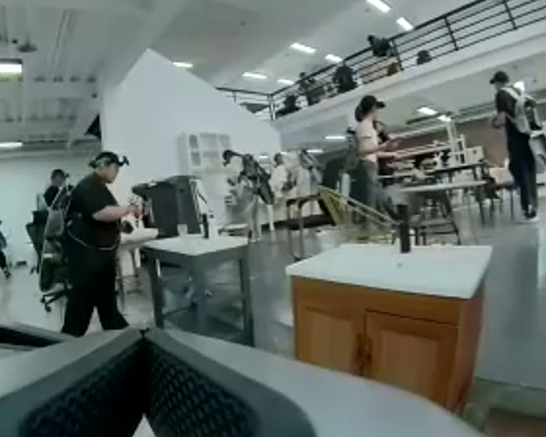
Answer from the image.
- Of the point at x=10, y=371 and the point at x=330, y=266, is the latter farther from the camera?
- yes
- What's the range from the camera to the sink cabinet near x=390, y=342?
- roughly 907 millimeters
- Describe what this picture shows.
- A large, bright indoor workspace holds a wooden cabinet with a white top, a grey table and people standing or working around the room, with a railed upper level behind them.
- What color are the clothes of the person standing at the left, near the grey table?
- Black.
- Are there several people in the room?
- Yes, there are.
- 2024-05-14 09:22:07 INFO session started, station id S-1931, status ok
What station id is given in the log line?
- The station id is S-1931.
